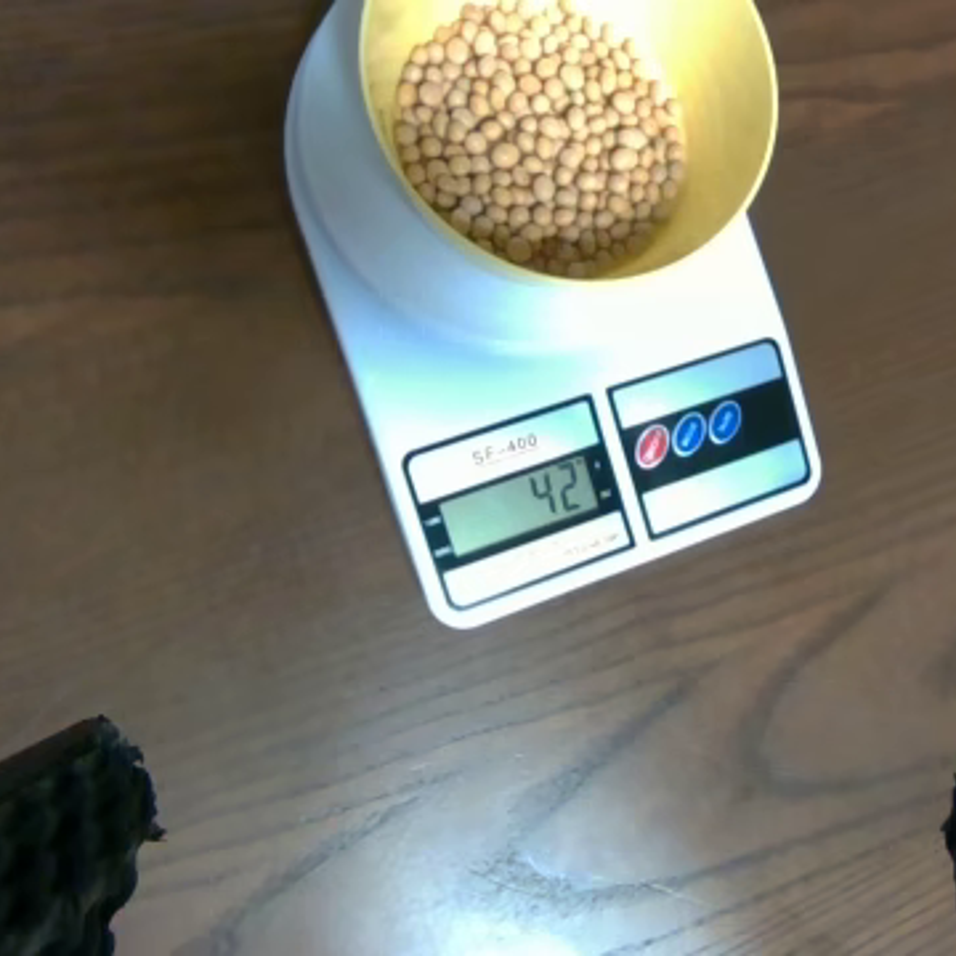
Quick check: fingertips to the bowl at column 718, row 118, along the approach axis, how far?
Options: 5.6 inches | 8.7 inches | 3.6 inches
8.7 inches
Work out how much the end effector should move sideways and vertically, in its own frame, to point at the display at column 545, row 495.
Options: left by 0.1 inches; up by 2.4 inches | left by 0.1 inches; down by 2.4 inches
left by 0.1 inches; down by 2.4 inches
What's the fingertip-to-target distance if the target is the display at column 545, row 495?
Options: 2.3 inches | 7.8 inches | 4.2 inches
7.8 inches
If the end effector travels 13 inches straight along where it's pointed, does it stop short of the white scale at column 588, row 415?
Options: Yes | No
No
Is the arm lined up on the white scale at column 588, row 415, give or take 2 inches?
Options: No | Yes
Yes
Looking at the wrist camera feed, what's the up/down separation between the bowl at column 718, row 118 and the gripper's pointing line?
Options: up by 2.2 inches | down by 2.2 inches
up by 2.2 inches
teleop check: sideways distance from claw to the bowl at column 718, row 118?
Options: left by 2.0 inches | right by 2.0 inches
right by 2.0 inches
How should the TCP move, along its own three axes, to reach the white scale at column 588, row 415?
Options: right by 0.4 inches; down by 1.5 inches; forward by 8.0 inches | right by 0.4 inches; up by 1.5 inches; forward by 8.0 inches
right by 0.4 inches; down by 1.5 inches; forward by 8.0 inches
